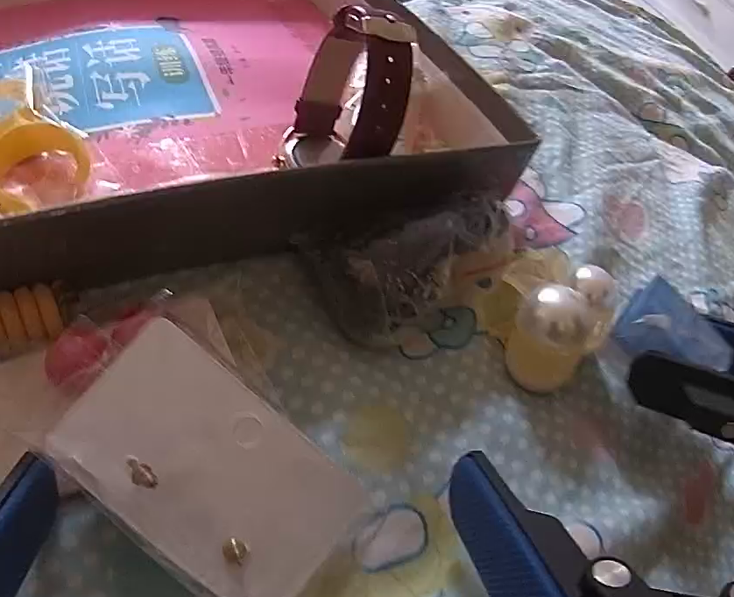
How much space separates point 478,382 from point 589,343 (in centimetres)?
3.9

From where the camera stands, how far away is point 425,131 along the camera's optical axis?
9.31 inches

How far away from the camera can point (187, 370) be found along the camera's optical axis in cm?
10.8

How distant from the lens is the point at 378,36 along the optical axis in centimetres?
13.6

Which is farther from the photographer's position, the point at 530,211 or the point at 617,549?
the point at 530,211

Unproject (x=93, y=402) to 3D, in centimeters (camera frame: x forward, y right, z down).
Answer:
(9.8, -5.5, 2.1)

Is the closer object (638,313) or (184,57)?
(638,313)

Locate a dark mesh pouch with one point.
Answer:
[413,261]

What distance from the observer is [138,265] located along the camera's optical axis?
0.140 m

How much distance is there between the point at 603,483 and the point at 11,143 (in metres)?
0.219

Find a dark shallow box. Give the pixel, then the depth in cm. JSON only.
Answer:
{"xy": [111, 239], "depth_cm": 12.6}

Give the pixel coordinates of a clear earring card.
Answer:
(203, 476)

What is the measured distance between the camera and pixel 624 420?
17.0 cm

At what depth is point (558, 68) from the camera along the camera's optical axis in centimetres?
32.9

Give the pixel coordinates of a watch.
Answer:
(361, 81)

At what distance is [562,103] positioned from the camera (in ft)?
0.988

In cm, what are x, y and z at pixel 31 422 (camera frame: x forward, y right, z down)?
(10.7, -7.8, 3.0)

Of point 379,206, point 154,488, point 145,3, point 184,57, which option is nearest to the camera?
point 154,488

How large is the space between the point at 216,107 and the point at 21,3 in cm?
15.8

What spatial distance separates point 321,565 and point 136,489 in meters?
0.046

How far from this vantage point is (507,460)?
0.482 feet
